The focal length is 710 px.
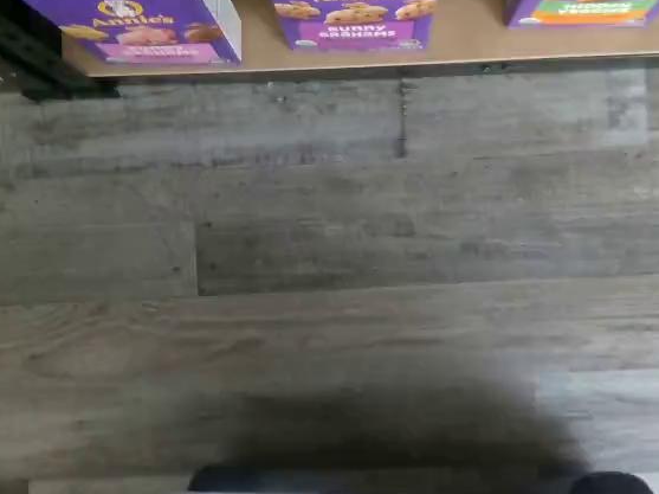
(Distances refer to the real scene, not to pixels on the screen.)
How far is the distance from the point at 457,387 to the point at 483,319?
3.16 inches

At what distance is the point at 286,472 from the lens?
780mm

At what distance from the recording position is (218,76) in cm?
81.3

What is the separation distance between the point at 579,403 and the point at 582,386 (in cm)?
1.8

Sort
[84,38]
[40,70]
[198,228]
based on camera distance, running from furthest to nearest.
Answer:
[198,228], [40,70], [84,38]

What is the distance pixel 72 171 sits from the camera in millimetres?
821

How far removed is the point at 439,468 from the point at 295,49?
0.467 metres

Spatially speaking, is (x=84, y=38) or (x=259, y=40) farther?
(x=259, y=40)

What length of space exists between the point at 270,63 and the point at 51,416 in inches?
18.00

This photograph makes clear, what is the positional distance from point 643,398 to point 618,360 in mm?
47

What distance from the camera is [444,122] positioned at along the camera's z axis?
79.5 cm

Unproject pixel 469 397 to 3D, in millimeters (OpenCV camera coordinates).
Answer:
(152, 164, 771)

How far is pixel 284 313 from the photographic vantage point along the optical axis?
0.792m

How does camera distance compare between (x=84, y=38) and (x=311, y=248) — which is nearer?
(x=84, y=38)

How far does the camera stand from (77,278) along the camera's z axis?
2.664ft

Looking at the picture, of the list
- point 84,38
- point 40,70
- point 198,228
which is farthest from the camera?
point 198,228

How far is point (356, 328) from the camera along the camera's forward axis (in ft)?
2.575

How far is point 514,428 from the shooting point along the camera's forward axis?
766 millimetres

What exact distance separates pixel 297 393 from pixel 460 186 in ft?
0.957

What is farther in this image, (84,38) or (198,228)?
(198,228)

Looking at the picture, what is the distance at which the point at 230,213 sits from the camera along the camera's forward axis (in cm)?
80.4

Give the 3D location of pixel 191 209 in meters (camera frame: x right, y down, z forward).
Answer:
(-0.156, -0.042, 0.808)

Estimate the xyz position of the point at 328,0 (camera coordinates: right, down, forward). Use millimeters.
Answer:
(-1, -203, 600)
